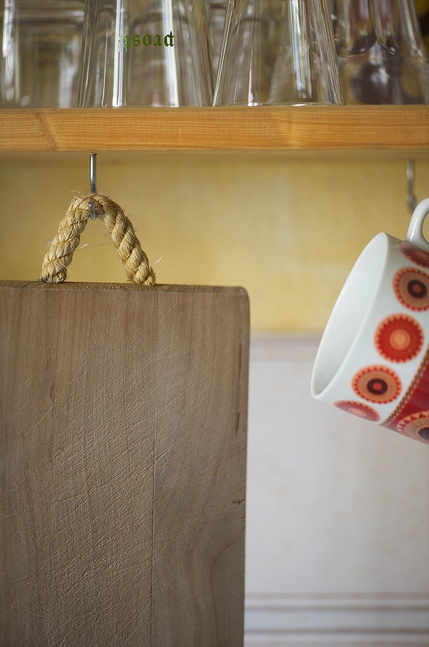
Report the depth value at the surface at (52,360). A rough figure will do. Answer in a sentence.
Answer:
The surface at (52,360) lies at roughly 45 centimeters from the camera.
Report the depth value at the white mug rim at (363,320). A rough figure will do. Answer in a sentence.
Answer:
The white mug rim at (363,320) lies at roughly 42 centimeters from the camera.
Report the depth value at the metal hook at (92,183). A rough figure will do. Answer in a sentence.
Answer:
The metal hook at (92,183) lies at roughly 45 centimeters from the camera.
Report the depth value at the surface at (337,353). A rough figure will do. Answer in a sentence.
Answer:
The surface at (337,353) lies at roughly 47 centimeters from the camera.
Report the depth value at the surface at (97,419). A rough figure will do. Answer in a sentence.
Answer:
The surface at (97,419) lies at roughly 45 centimeters from the camera.
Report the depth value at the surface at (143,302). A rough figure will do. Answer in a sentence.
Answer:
The surface at (143,302) lies at roughly 45 centimeters from the camera.
